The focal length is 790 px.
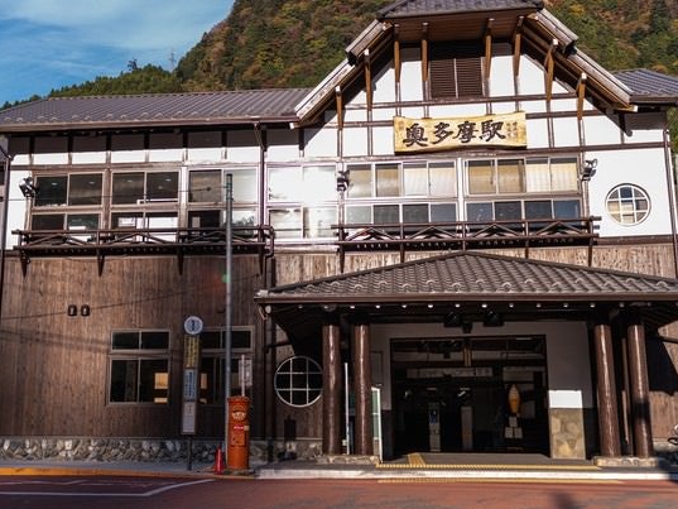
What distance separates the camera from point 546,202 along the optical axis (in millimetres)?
20186

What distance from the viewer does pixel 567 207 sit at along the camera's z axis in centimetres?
2014

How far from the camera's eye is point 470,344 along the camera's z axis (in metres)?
19.3

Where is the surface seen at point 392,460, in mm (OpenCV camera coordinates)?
(1132, 4452, 17389)

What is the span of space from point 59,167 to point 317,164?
7125 mm

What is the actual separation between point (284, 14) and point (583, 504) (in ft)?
237

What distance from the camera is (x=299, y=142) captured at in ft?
68.6

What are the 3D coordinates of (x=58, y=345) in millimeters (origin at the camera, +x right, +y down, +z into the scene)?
(-7260, 2362, 20048)

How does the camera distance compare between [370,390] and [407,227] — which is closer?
[370,390]

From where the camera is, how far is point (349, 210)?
67.2ft

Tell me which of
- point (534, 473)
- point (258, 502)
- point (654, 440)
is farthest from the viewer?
point (654, 440)

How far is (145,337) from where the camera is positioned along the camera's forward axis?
2000 cm

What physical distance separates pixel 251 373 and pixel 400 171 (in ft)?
21.0

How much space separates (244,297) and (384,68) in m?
7.11

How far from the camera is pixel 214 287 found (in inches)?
792

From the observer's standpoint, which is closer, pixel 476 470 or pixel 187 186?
pixel 476 470

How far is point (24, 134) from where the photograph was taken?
21.2m

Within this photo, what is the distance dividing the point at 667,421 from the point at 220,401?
10.5m

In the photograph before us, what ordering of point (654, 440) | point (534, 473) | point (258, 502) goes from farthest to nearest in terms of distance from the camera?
1. point (654, 440)
2. point (534, 473)
3. point (258, 502)

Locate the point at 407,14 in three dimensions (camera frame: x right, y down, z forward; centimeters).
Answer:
(167, -591, 1955)

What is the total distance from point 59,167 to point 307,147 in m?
6.86

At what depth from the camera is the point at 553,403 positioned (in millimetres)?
18775
